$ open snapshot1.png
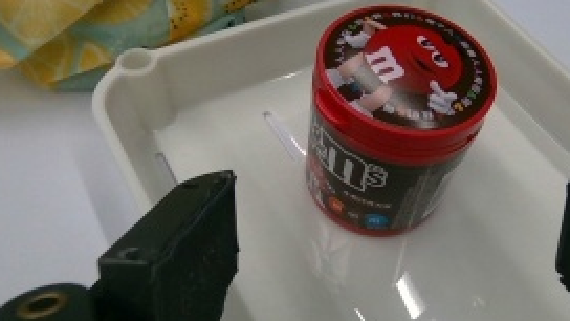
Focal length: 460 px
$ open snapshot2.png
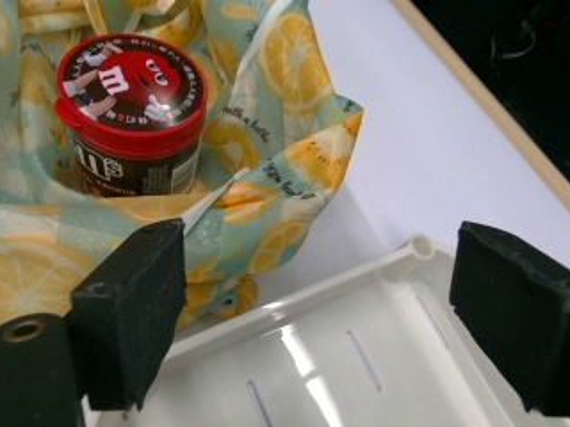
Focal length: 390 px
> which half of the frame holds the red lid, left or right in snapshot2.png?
left
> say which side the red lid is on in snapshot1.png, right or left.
right
